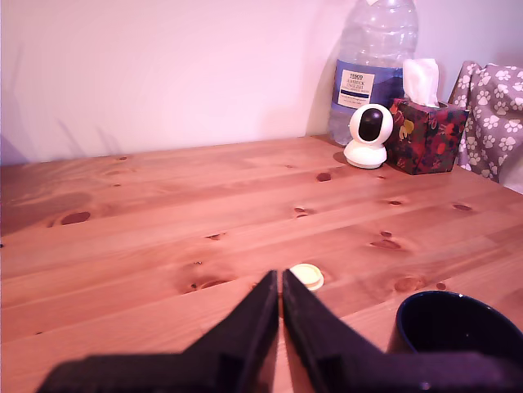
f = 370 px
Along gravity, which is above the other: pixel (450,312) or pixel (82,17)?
pixel (82,17)
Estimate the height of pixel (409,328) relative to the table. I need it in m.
0.068
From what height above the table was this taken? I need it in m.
0.278
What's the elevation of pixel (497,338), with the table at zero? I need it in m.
0.081
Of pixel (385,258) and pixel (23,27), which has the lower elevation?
pixel (385,258)
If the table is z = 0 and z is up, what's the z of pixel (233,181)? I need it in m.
0.000
